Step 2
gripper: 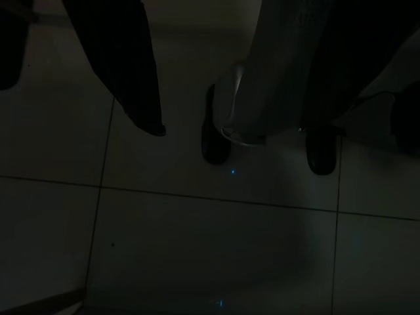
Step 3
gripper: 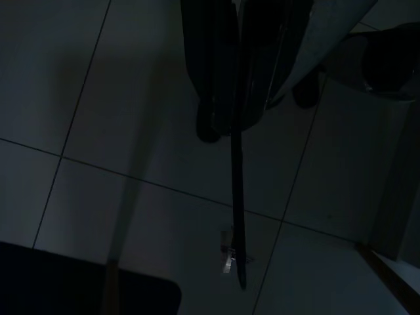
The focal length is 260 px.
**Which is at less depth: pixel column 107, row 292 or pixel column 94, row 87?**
pixel column 107, row 292

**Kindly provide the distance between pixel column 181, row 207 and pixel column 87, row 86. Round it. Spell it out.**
forty-one centimetres

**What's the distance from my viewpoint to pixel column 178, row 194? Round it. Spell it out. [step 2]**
sixty-two centimetres

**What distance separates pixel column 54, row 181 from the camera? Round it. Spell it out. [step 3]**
sixty-eight centimetres

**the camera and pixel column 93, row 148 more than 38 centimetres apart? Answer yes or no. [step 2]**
yes

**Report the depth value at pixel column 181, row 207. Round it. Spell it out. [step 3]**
seventy centimetres

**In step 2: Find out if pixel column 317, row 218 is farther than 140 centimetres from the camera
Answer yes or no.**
no

